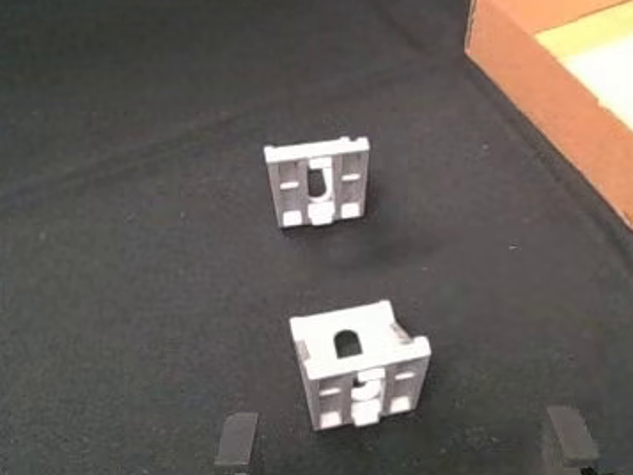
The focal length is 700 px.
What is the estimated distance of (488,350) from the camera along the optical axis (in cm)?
24.1

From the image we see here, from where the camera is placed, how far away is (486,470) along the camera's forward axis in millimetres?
217

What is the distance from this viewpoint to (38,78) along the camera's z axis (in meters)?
0.321

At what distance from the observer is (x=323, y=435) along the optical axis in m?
0.224

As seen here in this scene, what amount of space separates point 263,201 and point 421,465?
11.7 centimetres

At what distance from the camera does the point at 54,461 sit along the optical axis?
22.0cm

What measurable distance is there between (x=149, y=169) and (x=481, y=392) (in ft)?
0.515

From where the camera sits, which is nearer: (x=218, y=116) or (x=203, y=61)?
(x=218, y=116)

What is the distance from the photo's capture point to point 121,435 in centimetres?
22.5

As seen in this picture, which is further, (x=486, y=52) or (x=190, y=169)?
(x=486, y=52)

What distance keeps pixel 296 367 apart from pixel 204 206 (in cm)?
7.8

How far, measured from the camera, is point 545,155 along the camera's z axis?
292mm

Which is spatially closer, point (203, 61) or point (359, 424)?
point (359, 424)

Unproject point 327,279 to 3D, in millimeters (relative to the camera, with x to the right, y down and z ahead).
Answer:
(4, 15, 257)

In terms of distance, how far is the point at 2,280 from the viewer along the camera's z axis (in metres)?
0.258

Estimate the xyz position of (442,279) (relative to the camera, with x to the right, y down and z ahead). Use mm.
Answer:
(47, 15, 257)

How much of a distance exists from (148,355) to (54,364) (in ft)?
0.101
